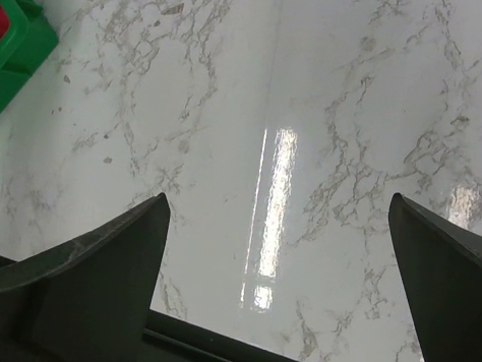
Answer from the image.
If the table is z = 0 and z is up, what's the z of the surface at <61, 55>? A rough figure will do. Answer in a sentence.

Relative to the table, the height of the surface at <61, 55> is 0 mm.

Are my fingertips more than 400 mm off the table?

Nope.

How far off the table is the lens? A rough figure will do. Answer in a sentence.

The lens's height over the table is 334 mm.

